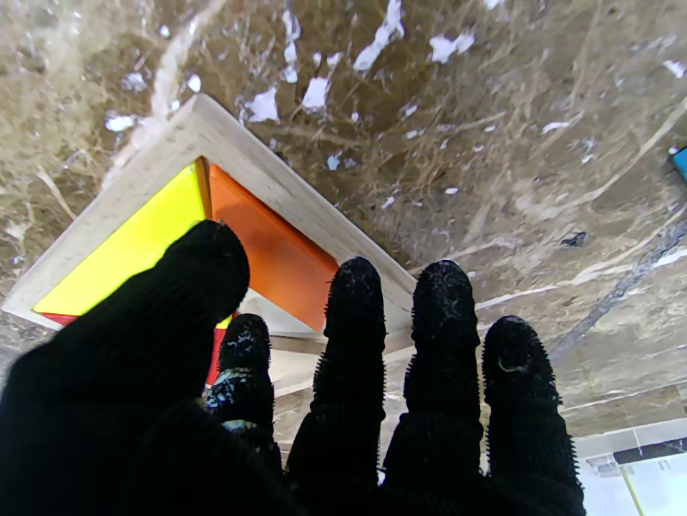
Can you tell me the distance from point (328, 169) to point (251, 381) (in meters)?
0.07

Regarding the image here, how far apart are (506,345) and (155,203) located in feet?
0.39

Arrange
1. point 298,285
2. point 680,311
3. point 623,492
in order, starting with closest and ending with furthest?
point 298,285
point 680,311
point 623,492

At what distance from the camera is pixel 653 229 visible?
0.16 m

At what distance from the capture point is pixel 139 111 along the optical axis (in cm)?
11.3

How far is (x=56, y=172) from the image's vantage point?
12.8cm

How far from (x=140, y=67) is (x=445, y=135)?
92mm

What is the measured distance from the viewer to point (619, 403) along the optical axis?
312 mm

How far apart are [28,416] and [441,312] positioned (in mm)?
98

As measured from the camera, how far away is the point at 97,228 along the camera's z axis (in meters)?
0.13

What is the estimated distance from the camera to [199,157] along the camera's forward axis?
113 mm

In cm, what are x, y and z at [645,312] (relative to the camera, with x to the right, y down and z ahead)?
(15.3, 2.8, 21.1)

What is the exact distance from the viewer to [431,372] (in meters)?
0.12

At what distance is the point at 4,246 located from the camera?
156 mm

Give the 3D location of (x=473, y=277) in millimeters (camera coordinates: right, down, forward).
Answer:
(59, 9, 184)

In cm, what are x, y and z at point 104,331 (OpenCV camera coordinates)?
(-3.7, 1.1, 5.6)

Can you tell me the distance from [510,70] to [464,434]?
0.10 metres

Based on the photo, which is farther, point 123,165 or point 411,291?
point 411,291

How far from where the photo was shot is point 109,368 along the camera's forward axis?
5.3cm

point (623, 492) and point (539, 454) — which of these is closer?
point (539, 454)

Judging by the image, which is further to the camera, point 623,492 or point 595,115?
point 623,492

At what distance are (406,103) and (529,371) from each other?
0.08m

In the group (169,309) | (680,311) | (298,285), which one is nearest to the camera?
(169,309)
